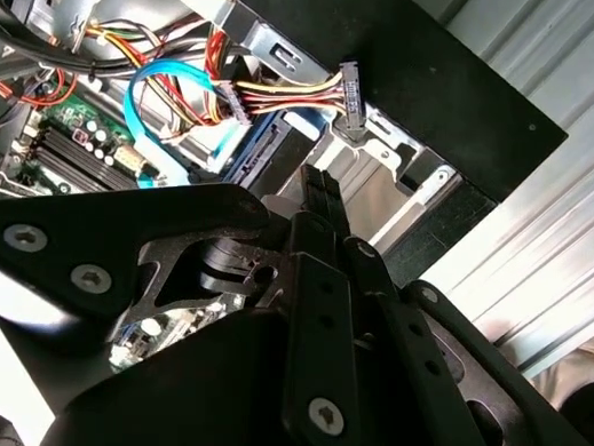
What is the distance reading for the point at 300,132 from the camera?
0.205m

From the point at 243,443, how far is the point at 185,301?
0.174 ft

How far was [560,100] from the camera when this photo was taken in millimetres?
337

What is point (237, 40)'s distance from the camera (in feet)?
0.576

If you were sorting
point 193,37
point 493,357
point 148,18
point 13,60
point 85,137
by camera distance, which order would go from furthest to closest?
point 85,137, point 148,18, point 13,60, point 193,37, point 493,357

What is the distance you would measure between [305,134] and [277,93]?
3.4cm

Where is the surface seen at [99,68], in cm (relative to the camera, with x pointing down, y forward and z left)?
(-10.4, 30.1, 13.3)

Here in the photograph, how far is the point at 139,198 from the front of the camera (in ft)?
0.312

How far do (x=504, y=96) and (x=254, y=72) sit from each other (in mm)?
95

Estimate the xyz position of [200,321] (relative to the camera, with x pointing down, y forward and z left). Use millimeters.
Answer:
(97, 439, 94)

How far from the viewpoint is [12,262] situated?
67 mm

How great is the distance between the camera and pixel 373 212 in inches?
12.12

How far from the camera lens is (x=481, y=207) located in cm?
19.0

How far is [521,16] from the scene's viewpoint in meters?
0.315

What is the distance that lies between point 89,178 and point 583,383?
744 mm

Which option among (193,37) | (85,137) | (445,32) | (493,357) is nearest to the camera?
(493,357)

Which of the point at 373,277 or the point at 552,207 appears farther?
the point at 552,207

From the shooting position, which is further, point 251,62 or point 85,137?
point 85,137

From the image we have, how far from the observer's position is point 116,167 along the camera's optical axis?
37.1 centimetres

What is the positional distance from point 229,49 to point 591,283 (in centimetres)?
37.5

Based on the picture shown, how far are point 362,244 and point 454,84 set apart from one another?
0.079 meters

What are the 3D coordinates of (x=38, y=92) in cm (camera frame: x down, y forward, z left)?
(-10.2, 34.6, 20.1)

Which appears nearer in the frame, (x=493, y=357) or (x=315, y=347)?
(x=315, y=347)
